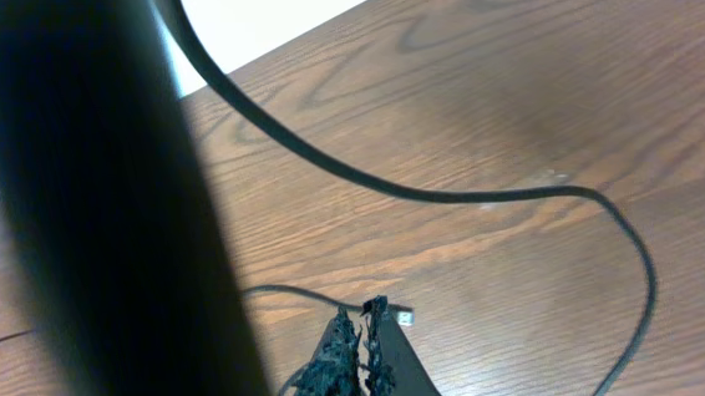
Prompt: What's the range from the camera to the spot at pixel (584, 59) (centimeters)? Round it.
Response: It's 41 cm away.

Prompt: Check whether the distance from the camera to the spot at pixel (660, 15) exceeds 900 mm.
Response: no

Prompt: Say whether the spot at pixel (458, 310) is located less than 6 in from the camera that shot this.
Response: no

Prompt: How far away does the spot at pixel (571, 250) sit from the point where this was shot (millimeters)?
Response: Maybe 366 mm.

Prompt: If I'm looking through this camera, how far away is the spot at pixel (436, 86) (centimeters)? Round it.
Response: About 46 cm.

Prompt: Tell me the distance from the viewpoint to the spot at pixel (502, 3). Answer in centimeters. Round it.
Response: 46 cm or so.

